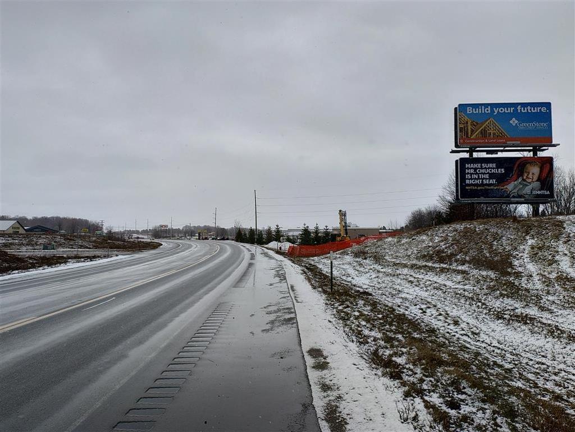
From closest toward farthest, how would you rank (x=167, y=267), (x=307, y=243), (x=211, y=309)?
(x=211, y=309) < (x=167, y=267) < (x=307, y=243)

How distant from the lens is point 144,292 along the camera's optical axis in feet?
38.4

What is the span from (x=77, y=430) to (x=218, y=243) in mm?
63074

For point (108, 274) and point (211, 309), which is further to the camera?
point (108, 274)

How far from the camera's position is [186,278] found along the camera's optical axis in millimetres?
15703

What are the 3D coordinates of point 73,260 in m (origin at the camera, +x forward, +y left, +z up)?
(28.69, 18.76, -3.87)

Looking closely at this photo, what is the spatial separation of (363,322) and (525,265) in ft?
30.5

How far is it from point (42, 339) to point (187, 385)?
379 cm

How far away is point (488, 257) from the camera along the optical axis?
15.6 meters

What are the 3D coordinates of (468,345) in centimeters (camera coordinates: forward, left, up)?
(673, -373, -267)

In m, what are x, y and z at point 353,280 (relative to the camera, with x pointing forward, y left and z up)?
(16.34, -3.30, -3.22)

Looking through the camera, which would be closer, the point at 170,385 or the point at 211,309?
the point at 170,385

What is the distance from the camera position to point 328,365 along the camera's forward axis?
4.88m

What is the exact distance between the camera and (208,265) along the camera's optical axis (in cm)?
2369

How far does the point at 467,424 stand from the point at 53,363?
5.60m

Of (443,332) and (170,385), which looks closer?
(170,385)

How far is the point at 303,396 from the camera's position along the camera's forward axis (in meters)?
3.90

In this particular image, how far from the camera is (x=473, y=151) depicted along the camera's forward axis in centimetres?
2288

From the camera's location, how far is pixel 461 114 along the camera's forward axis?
22.8 meters

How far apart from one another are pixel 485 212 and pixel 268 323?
111 feet

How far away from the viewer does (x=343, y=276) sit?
58.0 feet

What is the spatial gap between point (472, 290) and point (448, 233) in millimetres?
11548

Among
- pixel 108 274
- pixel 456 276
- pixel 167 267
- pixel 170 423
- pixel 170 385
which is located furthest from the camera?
pixel 167 267
